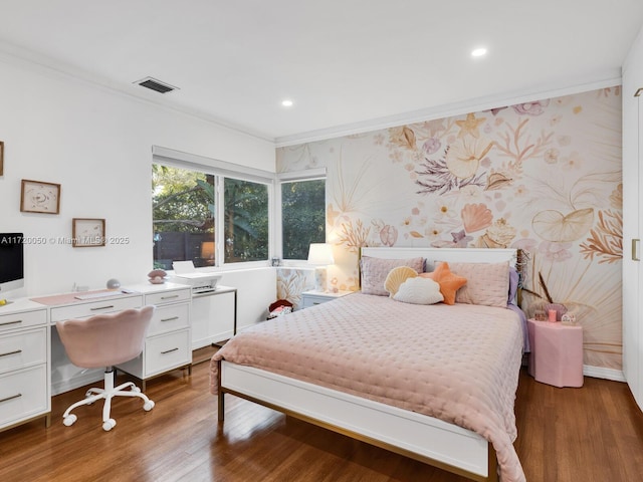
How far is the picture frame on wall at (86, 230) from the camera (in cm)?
300.8
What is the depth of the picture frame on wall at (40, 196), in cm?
273.5
